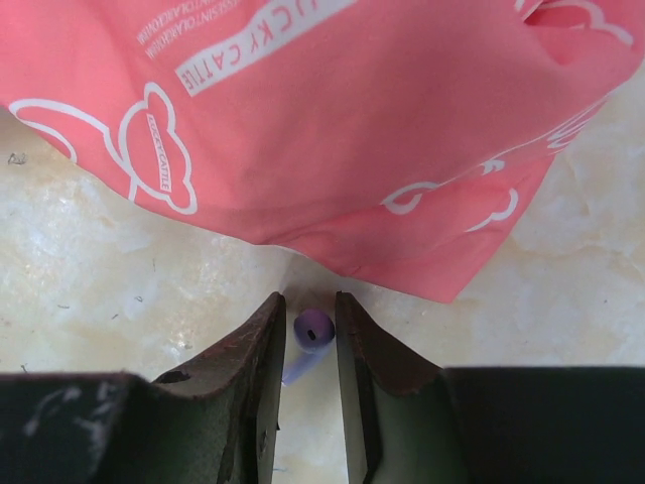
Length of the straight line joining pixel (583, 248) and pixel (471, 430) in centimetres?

14.7 centimetres

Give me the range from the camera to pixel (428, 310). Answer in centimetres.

15.3 centimetres

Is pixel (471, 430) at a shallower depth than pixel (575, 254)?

yep

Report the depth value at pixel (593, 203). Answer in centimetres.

14.7 centimetres

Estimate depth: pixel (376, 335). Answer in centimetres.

9.9 centimetres

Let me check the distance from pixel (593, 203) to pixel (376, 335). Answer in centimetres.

10.8 centimetres

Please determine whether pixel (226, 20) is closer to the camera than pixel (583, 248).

yep

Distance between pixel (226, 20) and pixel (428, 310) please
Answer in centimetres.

12.4 centimetres

